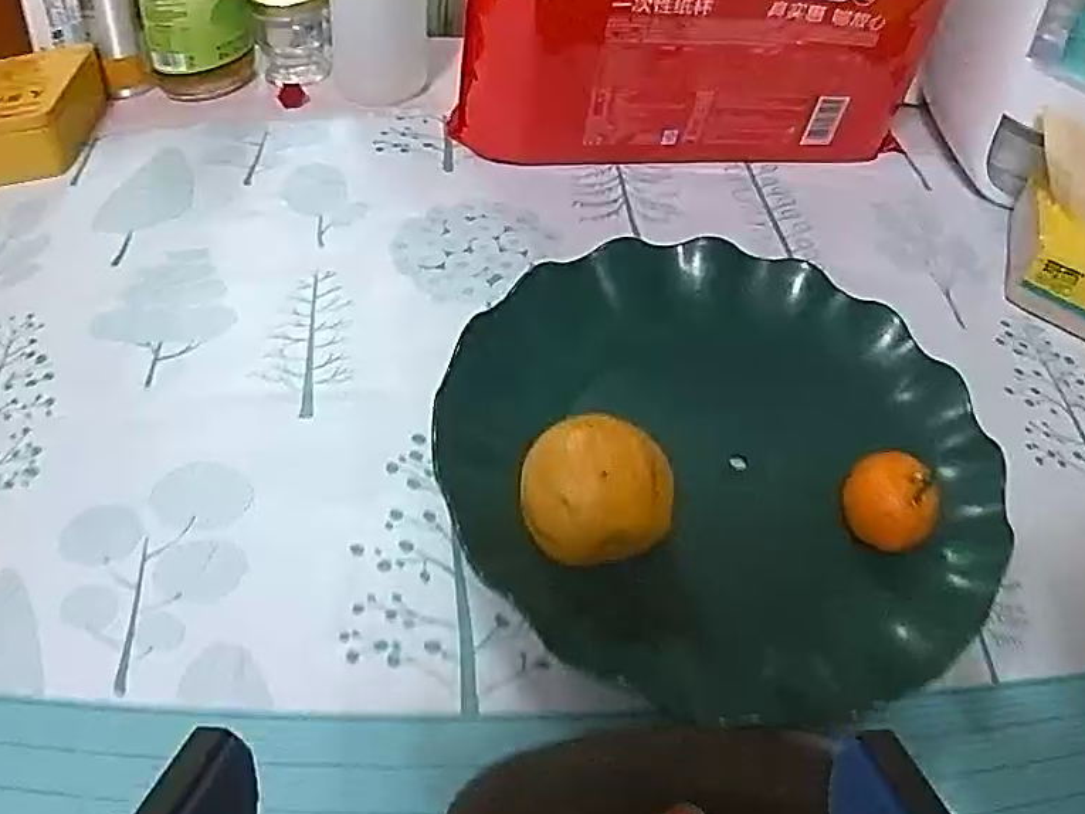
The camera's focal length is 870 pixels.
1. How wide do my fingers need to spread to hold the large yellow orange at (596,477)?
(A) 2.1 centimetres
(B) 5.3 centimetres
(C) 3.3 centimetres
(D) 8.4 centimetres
B
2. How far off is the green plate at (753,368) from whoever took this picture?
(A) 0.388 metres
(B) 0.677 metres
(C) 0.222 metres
A
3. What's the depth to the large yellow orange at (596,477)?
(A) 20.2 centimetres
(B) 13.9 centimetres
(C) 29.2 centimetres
C
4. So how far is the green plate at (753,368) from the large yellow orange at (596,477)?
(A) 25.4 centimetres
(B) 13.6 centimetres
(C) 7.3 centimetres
B
